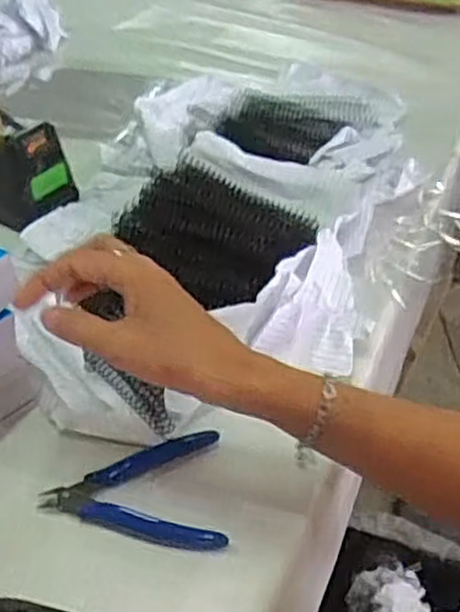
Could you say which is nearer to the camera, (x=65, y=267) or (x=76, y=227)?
(x=65, y=267)

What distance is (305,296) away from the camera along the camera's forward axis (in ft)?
1.87

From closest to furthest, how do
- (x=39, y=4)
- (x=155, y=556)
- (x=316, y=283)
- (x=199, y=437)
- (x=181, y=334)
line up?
(x=181, y=334)
(x=155, y=556)
(x=199, y=437)
(x=316, y=283)
(x=39, y=4)

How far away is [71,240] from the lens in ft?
2.18

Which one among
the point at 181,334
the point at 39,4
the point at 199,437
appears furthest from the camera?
the point at 39,4

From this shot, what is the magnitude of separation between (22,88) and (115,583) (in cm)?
71.5

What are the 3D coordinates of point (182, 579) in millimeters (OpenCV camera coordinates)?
(-28, 163, 425)

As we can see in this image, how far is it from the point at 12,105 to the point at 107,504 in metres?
0.66

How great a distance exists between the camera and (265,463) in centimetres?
49.3

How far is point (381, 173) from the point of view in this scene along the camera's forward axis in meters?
0.70

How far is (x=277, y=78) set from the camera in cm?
92.5

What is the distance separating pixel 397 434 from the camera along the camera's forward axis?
397 millimetres

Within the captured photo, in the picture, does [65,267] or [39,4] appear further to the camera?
[39,4]

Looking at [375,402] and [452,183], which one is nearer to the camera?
[375,402]

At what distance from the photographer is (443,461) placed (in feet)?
1.32

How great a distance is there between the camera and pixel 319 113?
0.85 metres

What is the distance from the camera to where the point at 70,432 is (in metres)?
0.51

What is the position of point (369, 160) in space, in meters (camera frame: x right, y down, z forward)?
(0.133, -0.139, 0.704)

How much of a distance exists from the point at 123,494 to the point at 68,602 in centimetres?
7.6

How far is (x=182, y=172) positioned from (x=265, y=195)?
8.1cm

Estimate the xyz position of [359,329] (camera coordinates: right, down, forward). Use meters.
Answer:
(0.099, 0.019, 0.556)

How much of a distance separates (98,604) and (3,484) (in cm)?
11.5

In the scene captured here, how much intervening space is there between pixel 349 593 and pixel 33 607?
0.62 meters
